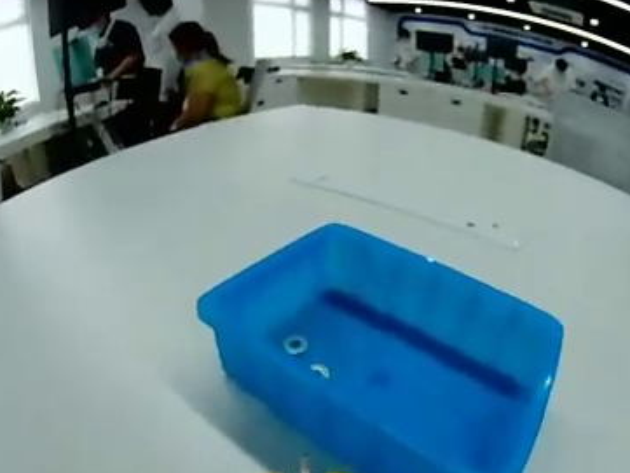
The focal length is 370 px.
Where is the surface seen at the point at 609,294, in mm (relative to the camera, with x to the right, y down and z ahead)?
(302, 44, 286)

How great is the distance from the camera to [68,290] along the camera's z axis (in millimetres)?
268

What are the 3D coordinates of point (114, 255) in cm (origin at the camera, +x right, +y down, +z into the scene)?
(-19.2, 1.3, 31.8)

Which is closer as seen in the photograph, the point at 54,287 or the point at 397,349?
the point at 397,349

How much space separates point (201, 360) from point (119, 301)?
0.101 m

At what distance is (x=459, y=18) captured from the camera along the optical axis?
4.631 meters

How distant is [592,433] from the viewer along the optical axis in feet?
0.510

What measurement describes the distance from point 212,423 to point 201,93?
1912mm

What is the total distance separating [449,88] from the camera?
2310 mm

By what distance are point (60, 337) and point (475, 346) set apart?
28.9 cm

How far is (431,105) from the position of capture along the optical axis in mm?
2308

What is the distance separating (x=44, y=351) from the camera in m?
0.204

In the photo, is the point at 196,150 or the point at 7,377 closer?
the point at 7,377

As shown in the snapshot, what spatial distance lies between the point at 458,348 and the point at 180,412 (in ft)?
0.562

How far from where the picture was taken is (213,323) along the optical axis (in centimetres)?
16.9

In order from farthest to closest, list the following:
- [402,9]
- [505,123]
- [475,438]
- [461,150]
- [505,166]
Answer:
[402,9], [505,123], [461,150], [505,166], [475,438]

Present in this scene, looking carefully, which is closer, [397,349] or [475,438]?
[475,438]

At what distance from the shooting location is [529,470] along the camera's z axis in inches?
5.59

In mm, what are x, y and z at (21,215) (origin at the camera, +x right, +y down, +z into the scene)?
(-436, -52, 427)

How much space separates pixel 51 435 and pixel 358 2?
6.407 m

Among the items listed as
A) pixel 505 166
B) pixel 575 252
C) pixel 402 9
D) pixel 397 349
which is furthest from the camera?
pixel 402 9

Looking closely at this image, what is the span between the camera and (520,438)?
0.111m

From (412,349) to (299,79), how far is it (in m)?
3.027
